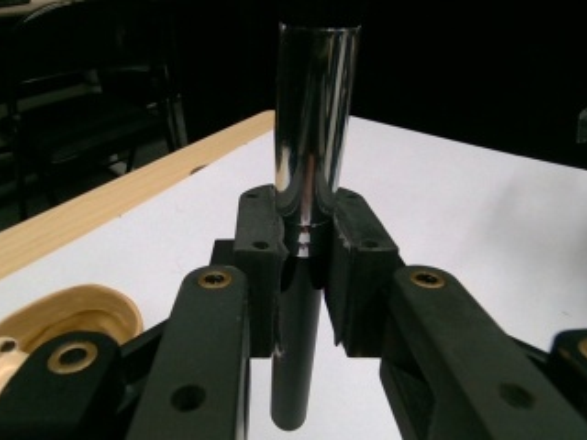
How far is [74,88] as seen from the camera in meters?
1.491

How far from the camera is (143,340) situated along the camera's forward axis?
69 mm

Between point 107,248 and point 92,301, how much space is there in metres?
0.154

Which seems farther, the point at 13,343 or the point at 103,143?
the point at 103,143

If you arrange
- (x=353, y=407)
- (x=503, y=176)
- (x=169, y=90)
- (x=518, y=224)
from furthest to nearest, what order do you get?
(x=169, y=90), (x=503, y=176), (x=518, y=224), (x=353, y=407)

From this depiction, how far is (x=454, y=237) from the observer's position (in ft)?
1.268

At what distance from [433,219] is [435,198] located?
43mm

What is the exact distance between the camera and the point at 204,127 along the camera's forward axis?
149.2cm

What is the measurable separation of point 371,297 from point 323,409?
0.182 metres

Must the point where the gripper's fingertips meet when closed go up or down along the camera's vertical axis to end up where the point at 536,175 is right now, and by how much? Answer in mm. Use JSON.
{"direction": "up", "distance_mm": 57}

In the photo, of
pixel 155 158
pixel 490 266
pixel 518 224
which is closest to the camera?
pixel 490 266

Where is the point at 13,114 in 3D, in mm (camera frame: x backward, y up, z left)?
(-956, 266, 704)

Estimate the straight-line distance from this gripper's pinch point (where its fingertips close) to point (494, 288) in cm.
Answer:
27.5

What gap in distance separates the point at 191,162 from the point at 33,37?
2.058 ft

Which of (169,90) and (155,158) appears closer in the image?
(169,90)

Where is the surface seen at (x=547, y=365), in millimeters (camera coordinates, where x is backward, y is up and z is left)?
(-63, -22, -39)

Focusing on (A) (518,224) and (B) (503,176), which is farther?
(B) (503,176)

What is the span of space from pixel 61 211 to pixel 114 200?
57 mm

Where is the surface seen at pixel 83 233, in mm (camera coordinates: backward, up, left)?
(-397, -14, 216)

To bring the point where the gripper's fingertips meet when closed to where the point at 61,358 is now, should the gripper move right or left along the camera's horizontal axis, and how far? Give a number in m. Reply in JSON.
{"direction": "left", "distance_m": 0.037}

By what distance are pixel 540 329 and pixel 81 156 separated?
110.6 cm

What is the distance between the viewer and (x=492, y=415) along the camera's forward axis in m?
0.047

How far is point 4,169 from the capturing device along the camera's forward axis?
68.76 inches

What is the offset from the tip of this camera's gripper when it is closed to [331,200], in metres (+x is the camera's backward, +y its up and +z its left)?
(0.021, 0.006, -0.005)

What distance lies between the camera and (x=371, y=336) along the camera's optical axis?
8.6cm

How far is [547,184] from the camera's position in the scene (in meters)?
0.483

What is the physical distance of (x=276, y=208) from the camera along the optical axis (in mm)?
96
